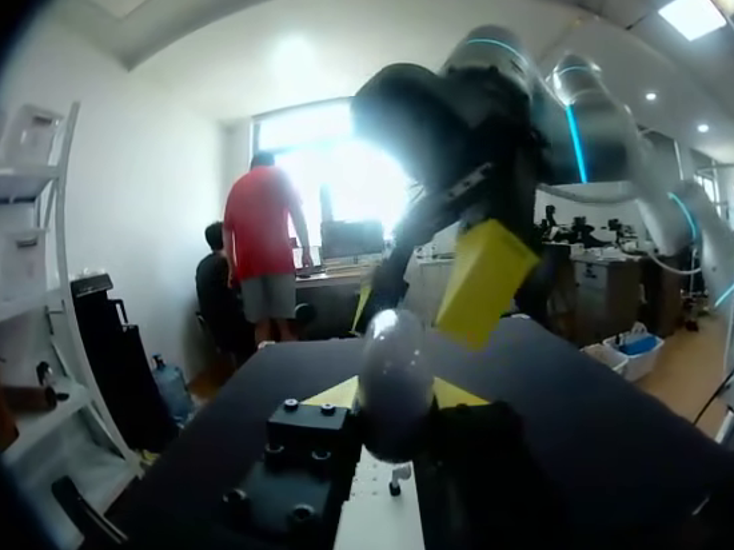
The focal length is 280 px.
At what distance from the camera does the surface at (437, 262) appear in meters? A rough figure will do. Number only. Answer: 2.3
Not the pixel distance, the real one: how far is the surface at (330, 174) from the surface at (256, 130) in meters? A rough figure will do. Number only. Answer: 1.1
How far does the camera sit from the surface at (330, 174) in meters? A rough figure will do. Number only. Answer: 2.8
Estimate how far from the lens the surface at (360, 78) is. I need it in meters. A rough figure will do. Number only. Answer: 2.3
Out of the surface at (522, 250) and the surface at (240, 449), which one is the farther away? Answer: surface at (240, 449)
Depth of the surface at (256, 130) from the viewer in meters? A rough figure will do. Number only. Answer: 2.8
